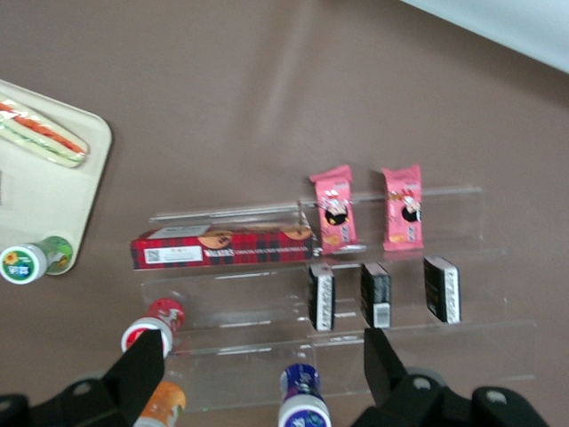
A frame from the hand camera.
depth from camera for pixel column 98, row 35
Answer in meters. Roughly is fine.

Approx. 0.51 m.

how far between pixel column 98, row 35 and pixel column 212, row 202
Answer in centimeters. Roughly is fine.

Approx. 30 cm.

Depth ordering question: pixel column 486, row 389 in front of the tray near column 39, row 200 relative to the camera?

Yes.

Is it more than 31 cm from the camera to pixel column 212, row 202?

Yes.

